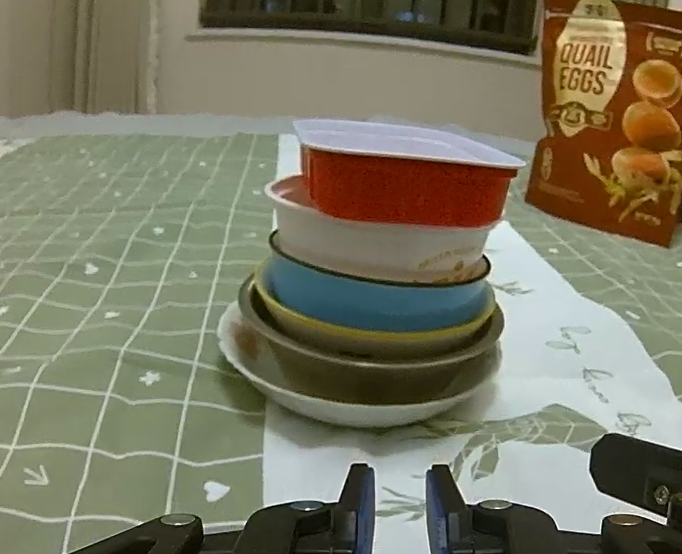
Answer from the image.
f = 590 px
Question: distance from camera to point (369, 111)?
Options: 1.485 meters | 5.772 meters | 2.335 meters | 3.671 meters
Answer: 2.335 meters

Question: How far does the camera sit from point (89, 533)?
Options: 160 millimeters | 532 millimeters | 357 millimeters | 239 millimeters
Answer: 239 millimeters

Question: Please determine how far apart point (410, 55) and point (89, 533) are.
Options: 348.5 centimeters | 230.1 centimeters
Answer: 230.1 centimeters

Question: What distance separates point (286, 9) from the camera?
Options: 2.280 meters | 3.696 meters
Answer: 2.280 meters

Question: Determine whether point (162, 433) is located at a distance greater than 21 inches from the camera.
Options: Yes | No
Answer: No

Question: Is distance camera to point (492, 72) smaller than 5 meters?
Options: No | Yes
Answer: Yes

